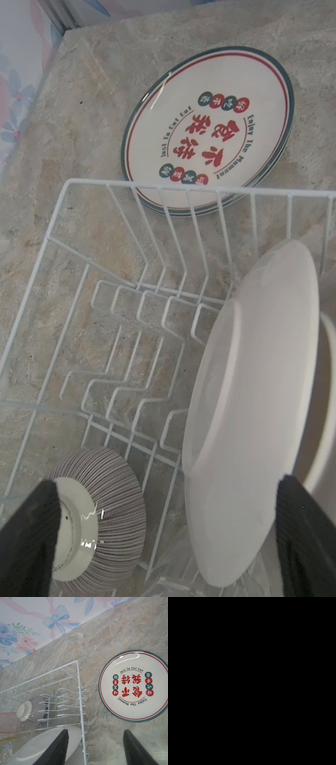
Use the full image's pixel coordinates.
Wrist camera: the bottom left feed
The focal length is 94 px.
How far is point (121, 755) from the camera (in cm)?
25.5
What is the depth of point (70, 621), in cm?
48.1
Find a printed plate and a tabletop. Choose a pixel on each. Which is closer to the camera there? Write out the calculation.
Printed plate: pixel (136, 685), depth ≈ 27.9 cm
Tabletop: pixel (157, 633), depth ≈ 31.2 cm
Compare the depths: 27.9 < 31.2
Answer: printed plate
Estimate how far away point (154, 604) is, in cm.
34.7
